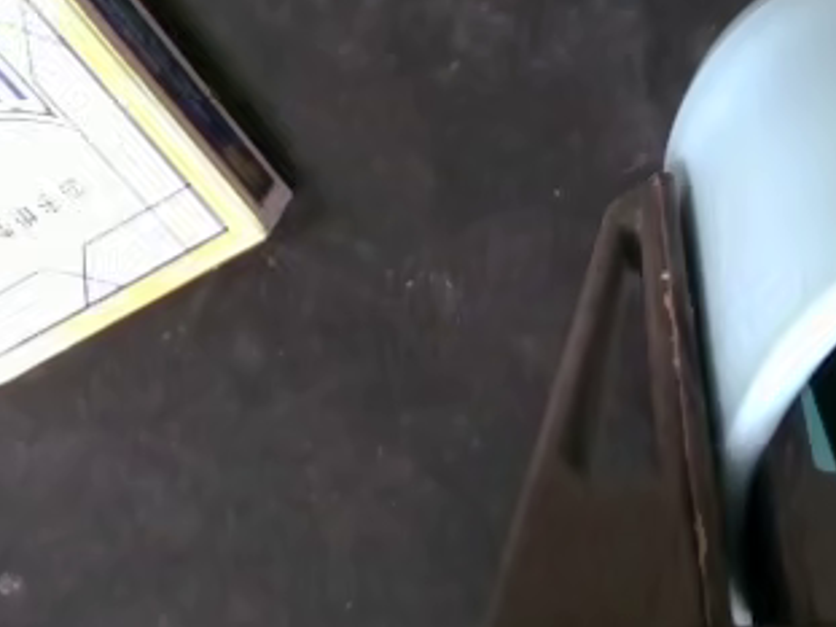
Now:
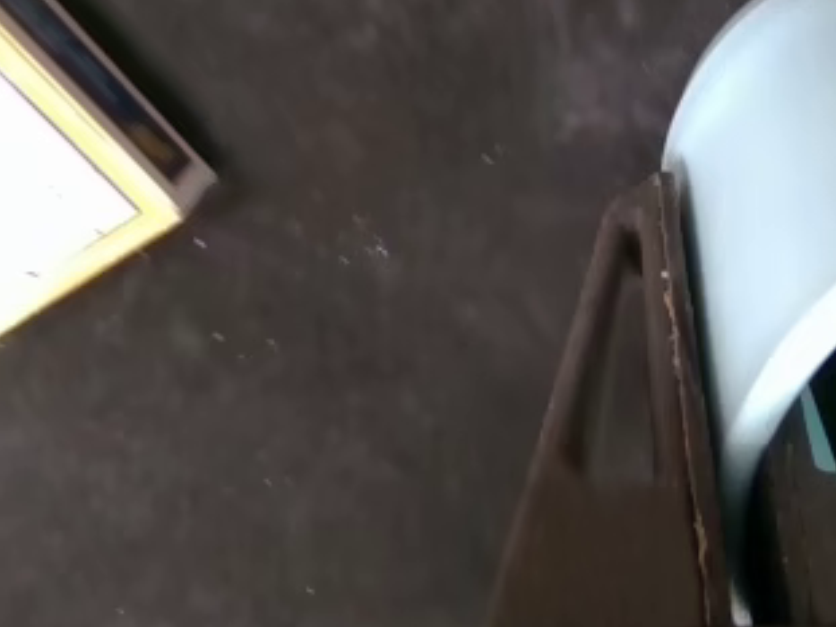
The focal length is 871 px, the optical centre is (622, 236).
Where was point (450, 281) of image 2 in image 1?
[510, 307]
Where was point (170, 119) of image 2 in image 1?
[255, 140]
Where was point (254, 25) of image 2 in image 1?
[344, 54]
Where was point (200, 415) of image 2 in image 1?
[255, 429]
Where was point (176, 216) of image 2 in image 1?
[259, 235]
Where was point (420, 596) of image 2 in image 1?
[455, 615]
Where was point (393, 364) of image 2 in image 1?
[448, 386]
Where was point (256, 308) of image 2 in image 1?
[320, 326]
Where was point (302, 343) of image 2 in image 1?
[361, 361]
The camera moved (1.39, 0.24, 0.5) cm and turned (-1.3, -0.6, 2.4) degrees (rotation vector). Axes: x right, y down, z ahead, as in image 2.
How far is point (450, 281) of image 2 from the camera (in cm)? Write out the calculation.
In image 1: (510, 307)
Lens distortion: small
Without the rotation = (510, 307) rotated by (1.3, 0.6, -2.4) degrees = (522, 291)
Shift in x = 522 - 450 = 72 px
Pixels from centre = 522 - 622 = -100 px
Depth = (focal length × move right - pixels from centre × move ahead) / shift = (871 × 1.39 - (-100) × 0.5) / 72 = (1210.69 - (-50)) / 72 = 1260.69 / 72 = 17.5 cm
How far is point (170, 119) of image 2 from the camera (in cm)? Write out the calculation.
In image 1: (255, 140)
Lens distortion: small
Without the rotation = (255, 140) rotated by (1.3, 0.6, -2.4) degrees = (261, 136)
Shift in x = 261 - 170 = 91 px
Pixels from centre = 261 - 622 = -361 px
Depth = (focal length × move right - pixels from centre × move ahead) / shift = (871 × 1.39 - (-361) × 0.5) / 91 = (1210.69 - (-180.5)) / 91 = 1391.19 / 91 = 15.3 cm
